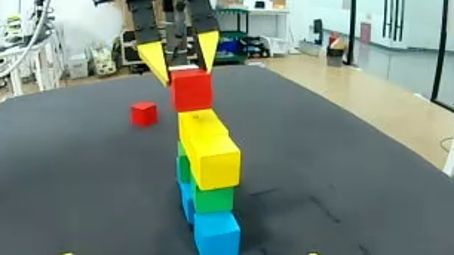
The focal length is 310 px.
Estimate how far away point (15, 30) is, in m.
1.868
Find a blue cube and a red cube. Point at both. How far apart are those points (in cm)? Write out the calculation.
Blue cube: at (217, 233), depth ≈ 23.0 cm
Red cube: at (190, 85), depth ≈ 24.5 cm
Difference in the image plane ≈ 11.6 cm
Depth difference = 24.5 - 23.0 = 1.5 cm
Distance = √(difference in the image plane² + depth difference²) = √(11.6² + 1.5²) = 11.7 cm
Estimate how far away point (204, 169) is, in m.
0.222
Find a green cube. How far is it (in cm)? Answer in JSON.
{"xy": [211, 200], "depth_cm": 24.3}
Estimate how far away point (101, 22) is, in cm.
386.6
